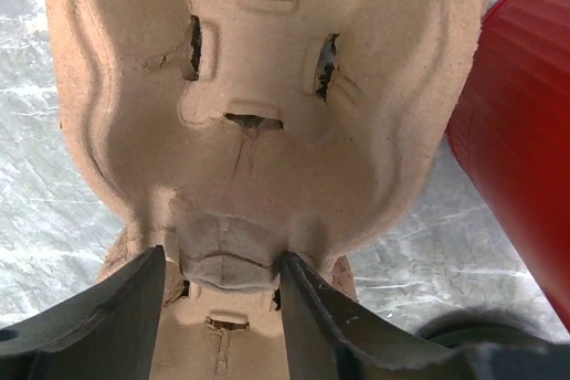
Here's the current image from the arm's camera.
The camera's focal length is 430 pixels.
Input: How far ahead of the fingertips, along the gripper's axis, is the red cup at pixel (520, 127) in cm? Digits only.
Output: 1.2
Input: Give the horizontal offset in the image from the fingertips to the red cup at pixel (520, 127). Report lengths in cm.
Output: 8.4 right
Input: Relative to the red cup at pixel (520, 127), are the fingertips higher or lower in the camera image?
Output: lower
